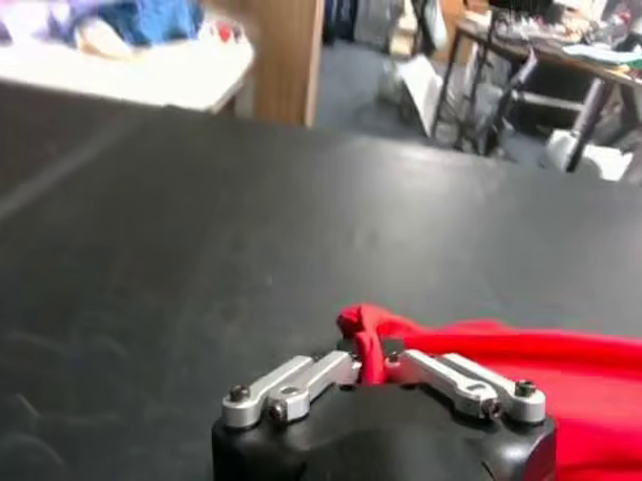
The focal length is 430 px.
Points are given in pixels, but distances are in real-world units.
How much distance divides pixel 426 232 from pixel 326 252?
96mm

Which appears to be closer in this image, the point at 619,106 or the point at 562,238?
the point at 562,238

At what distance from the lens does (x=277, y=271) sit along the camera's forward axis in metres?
0.284

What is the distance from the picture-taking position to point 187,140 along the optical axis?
43.7cm

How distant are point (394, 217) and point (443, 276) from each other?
0.080m

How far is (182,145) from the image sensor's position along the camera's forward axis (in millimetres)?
426

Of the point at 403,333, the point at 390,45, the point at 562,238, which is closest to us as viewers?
the point at 403,333

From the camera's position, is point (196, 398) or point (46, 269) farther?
point (46, 269)

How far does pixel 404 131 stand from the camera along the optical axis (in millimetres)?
3060

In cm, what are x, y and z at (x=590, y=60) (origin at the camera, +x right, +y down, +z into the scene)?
(104.7, -69.8, 158.4)

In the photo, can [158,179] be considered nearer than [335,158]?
Yes

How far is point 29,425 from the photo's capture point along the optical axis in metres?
0.179

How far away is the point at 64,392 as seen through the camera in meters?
0.193

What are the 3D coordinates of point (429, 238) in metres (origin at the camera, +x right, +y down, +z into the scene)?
(0.089, -0.002, 0.347)

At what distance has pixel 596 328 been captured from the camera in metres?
0.280

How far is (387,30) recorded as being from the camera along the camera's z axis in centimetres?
548.6

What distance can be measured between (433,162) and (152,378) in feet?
1.234

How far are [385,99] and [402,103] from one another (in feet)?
1.198

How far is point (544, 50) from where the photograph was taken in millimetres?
1829

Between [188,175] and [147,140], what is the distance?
81mm

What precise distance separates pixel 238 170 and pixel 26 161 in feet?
0.538

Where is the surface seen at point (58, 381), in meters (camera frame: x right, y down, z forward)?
(-0.116, 0.062, 0.198)

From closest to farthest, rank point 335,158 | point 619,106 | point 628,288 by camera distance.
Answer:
point 628,288
point 335,158
point 619,106
